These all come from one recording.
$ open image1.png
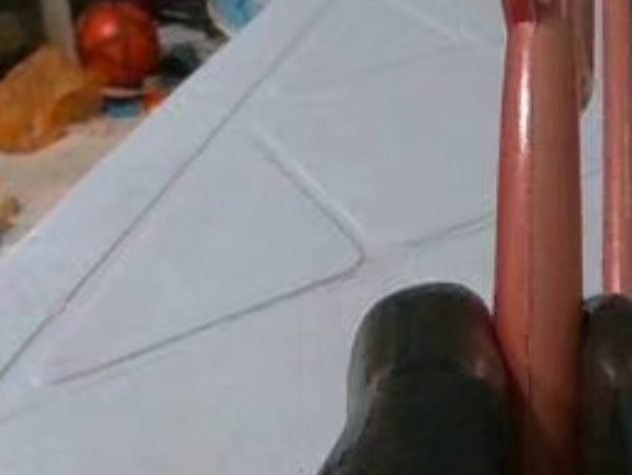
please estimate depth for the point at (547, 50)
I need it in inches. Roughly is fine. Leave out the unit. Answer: 4
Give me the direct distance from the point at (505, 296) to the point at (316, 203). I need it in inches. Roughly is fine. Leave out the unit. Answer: 8
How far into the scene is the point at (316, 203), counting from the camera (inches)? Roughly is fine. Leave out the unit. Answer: 11
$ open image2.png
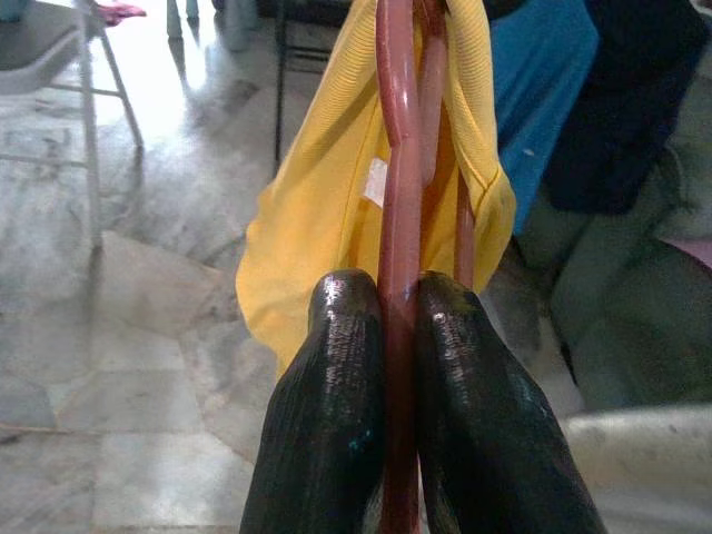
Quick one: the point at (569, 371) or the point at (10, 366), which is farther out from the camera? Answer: point at (569, 371)
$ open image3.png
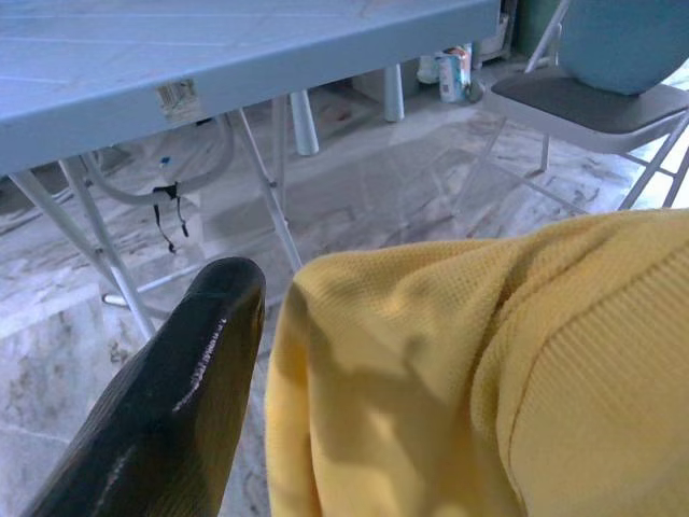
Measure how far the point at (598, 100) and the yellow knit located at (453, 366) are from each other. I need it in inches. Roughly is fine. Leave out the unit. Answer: 43
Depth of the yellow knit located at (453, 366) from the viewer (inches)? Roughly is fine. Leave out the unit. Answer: 3
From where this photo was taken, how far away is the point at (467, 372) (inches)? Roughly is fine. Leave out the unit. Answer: 3
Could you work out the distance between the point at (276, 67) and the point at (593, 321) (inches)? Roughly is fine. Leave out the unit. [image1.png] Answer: 12
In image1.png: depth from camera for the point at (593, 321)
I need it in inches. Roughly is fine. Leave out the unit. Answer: 3
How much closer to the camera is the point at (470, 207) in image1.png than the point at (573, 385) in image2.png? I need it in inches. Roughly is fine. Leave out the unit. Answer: 30
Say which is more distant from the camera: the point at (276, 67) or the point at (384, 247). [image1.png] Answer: point at (276, 67)
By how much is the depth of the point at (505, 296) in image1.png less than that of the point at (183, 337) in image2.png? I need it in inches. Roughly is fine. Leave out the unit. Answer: 33
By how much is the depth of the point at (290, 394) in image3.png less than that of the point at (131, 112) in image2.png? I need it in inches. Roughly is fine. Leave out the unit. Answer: 44
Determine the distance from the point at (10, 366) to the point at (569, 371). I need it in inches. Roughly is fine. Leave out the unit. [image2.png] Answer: 46
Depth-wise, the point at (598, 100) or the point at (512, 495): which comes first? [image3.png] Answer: point at (512, 495)
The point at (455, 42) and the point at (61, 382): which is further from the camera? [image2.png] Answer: point at (61, 382)
